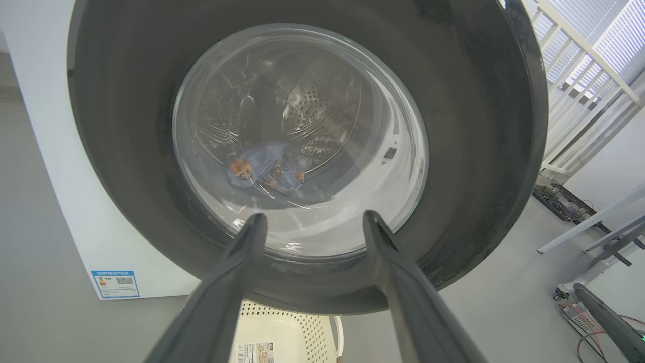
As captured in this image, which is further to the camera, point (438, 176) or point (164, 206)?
point (164, 206)

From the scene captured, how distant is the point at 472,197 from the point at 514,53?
0.415 ft

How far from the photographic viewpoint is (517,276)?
3.175 feet

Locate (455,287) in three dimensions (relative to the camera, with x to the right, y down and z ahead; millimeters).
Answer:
(455, 380, 820)

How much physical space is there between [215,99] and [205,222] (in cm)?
17.4

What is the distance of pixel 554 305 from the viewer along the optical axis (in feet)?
2.972

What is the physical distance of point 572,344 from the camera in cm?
78.6

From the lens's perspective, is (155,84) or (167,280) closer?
(155,84)

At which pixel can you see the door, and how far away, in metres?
(479,152), 0.204 metres

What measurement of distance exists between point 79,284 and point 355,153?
623 mm

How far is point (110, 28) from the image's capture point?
18.9 cm

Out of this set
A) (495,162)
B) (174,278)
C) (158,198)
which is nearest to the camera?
(495,162)

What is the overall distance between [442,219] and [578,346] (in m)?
1.085

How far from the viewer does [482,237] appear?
0.815 feet

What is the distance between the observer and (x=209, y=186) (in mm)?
365

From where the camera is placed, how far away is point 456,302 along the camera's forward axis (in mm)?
773

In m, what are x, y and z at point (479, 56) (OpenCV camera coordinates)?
(0.107, -0.080, 0.161)

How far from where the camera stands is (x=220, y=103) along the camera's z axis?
1.022 ft
